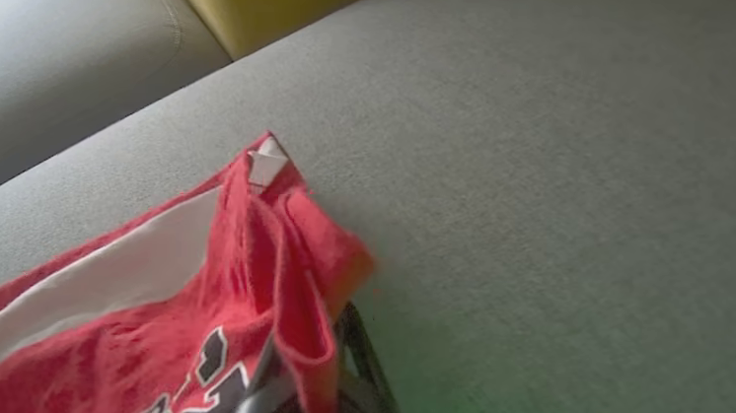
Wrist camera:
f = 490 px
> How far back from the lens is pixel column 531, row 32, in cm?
Approximately 28.2 cm.
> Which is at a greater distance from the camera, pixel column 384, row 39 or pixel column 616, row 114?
I'd go with pixel column 384, row 39.
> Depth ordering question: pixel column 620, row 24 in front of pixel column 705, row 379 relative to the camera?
No
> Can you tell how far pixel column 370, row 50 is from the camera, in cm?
Its depth is about 30.9 cm.
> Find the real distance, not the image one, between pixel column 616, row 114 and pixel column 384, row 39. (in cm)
Looks like 14.8 cm.
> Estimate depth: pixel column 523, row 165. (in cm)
Somewhere near 21.0 cm.
